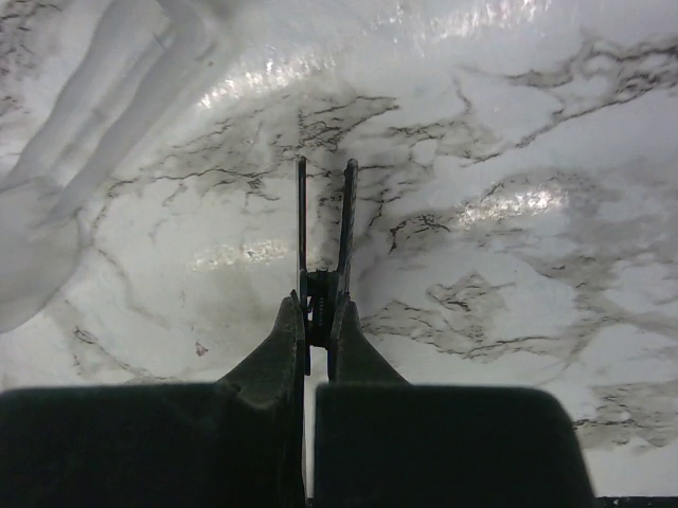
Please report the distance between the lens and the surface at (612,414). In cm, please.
roughly 19.1 cm
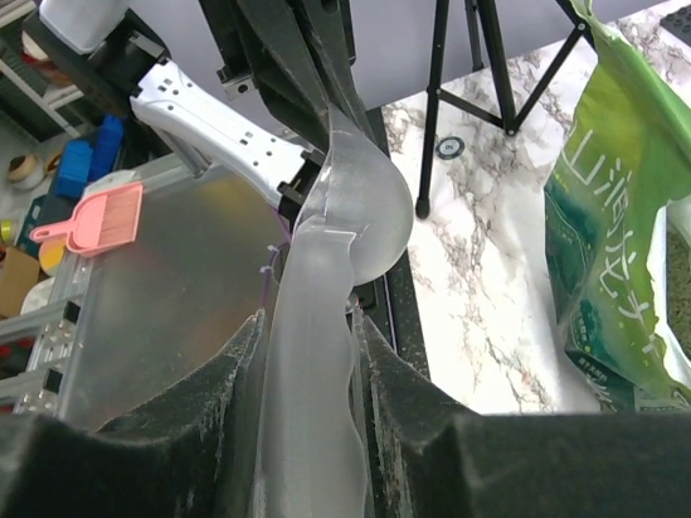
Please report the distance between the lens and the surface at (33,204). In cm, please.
roughly 221.4 cm
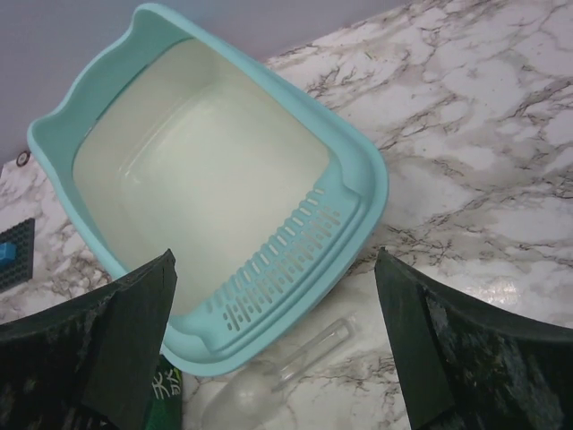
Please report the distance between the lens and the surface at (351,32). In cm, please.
roughly 55.9 cm
